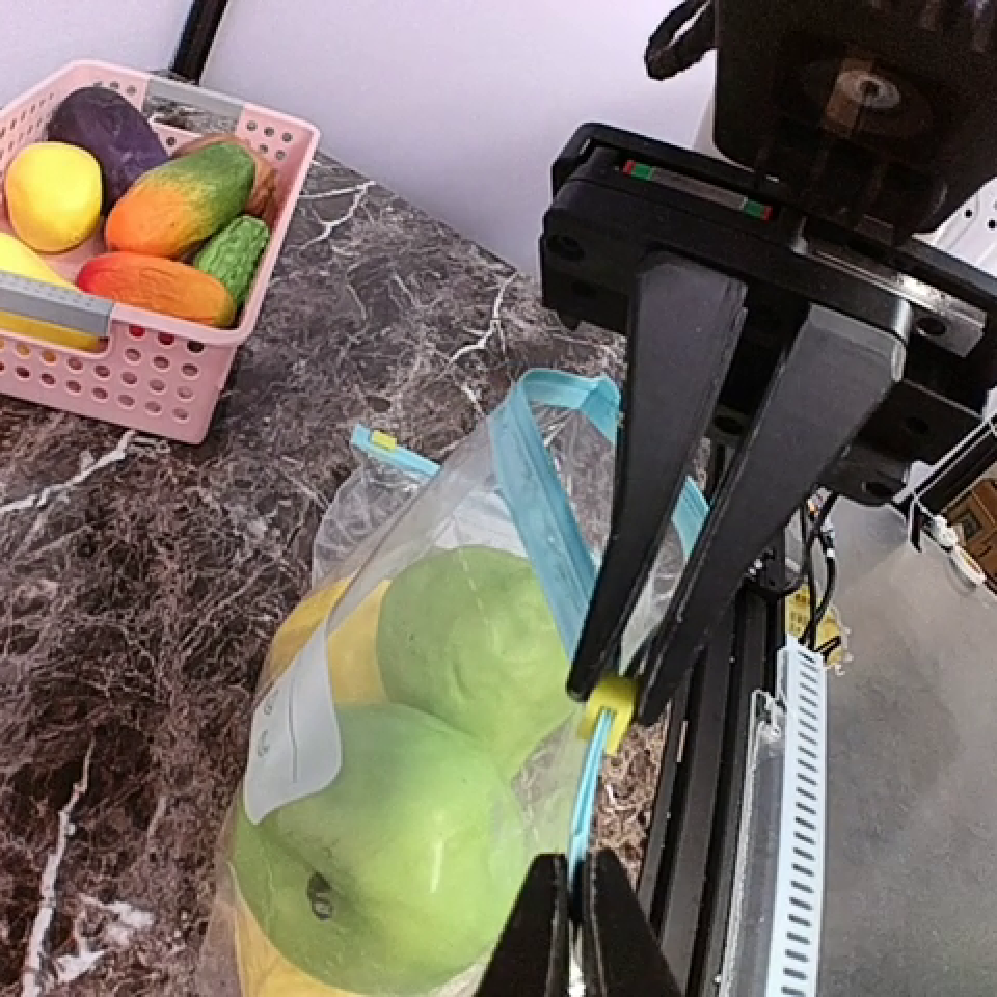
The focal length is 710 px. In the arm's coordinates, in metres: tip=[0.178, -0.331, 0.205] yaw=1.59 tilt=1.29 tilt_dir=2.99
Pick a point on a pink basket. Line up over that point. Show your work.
Pink basket: pixel (154, 374)
Spot straight below the gripper: (411, 952)
Offset right in the image: about -0.141 m
Offset up in the image: about 0.228 m
Image right, in the arm's axes = (cos(yaw), sin(yaw)) = (cos(1.59), sin(1.59)) = (-0.019, 1.000)
Image up, in the arm's axes = (-sin(yaw), cos(yaw)) = (-1.000, -0.019)
Move = offset right * image right + offset up * image up = -0.141 * (-0.019, 1.000) + 0.228 * (-1.000, -0.019) = (-0.225, -0.145) m
Target = tip + move = (0.178, -0.331) + (-0.225, -0.145) = (-0.047, -0.476) m
Distance to move = sqrt((-0.225)^2 + (-0.145)^2) = 0.268 m
Lined up already (within 0.02 m)? 0.268 >= 0.02, so no
